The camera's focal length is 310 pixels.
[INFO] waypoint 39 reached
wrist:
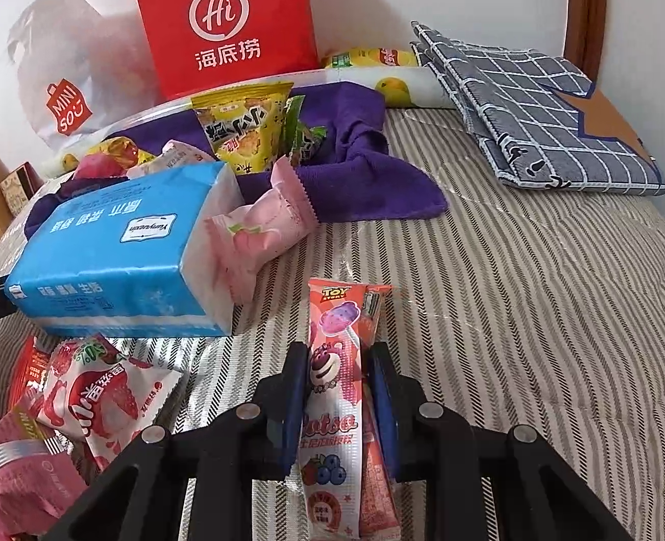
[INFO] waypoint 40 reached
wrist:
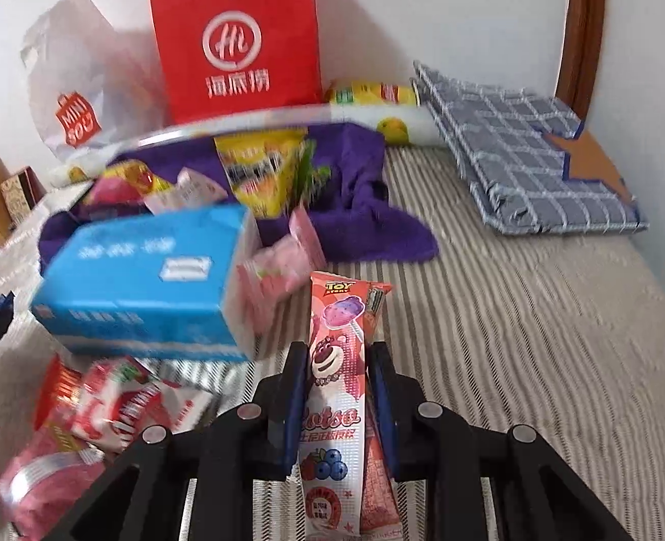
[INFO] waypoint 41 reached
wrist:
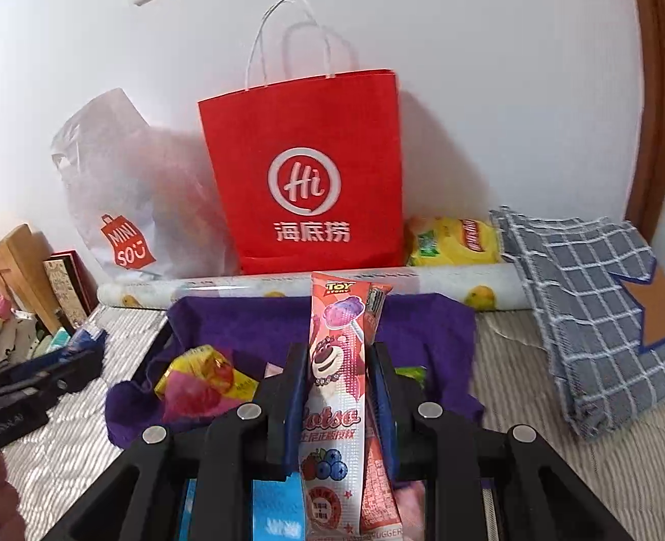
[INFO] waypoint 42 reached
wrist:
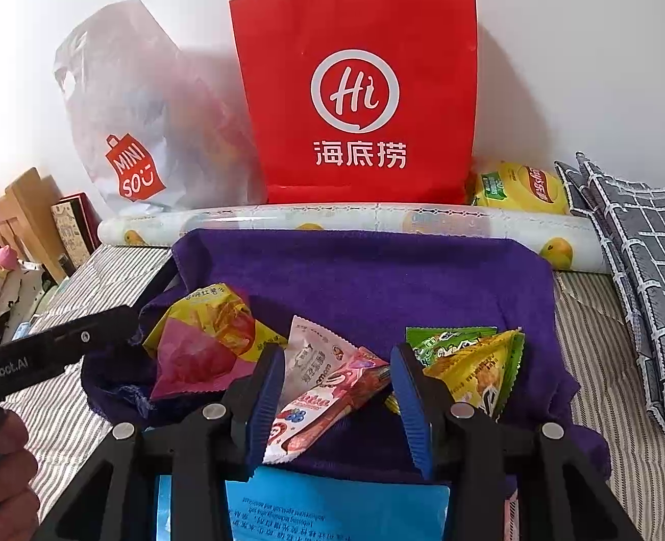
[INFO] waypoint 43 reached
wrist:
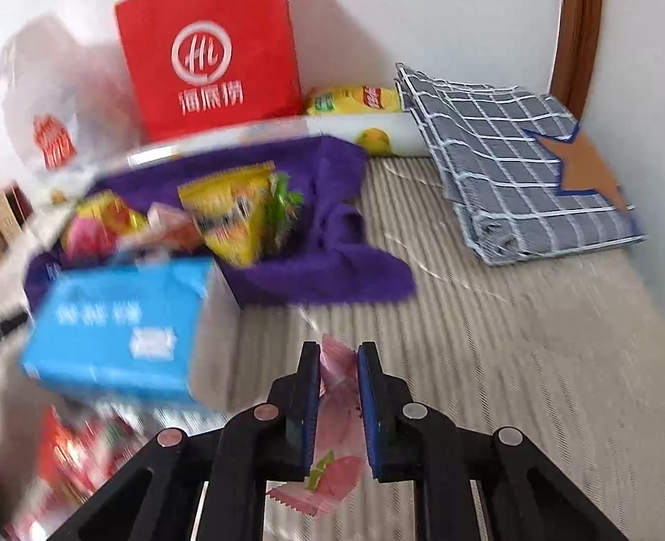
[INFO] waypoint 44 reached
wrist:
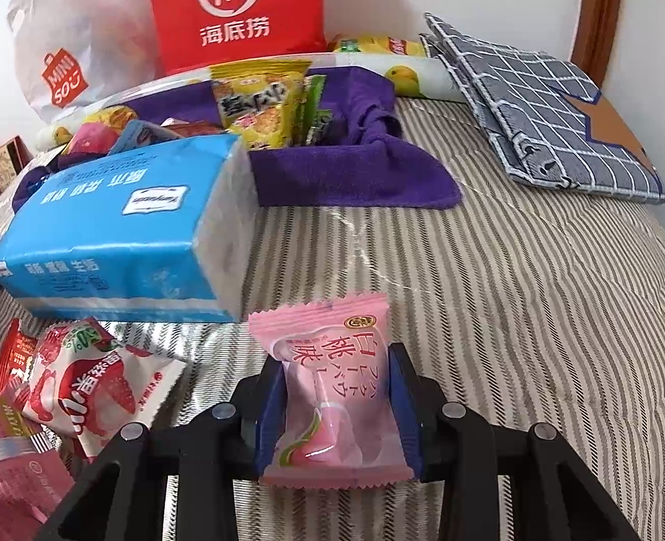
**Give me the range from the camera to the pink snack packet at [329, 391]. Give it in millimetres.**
97 mm

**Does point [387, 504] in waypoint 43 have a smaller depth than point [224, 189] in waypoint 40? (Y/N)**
Y

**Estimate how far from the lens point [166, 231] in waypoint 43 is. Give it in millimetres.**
225 mm

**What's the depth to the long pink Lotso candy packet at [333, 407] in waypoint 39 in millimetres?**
98 mm

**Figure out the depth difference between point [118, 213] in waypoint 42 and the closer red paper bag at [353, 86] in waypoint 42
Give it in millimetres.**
124 mm

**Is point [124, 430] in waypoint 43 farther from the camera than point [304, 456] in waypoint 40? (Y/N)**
Y

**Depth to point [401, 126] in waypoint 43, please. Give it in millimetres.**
348 mm

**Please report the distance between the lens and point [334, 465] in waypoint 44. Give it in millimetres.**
88 mm

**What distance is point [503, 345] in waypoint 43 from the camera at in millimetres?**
194 mm

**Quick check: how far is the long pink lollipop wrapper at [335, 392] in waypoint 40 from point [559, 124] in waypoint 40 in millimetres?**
484 mm

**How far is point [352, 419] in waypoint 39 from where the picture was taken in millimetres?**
95 mm

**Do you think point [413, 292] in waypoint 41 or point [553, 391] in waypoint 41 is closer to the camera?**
Point [553, 391] in waypoint 41

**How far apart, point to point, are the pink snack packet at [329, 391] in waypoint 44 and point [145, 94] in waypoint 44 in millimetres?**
410 mm

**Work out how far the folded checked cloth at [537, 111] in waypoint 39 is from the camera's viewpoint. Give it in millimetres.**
249 mm

